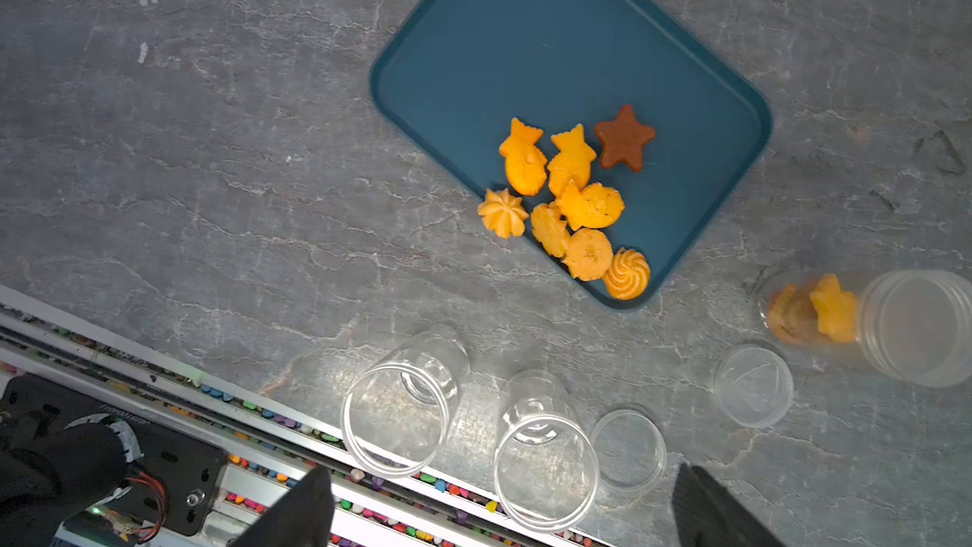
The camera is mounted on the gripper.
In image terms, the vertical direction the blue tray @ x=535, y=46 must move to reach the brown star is down.
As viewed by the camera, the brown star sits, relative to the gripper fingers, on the right.
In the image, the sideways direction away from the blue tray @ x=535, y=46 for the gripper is left.
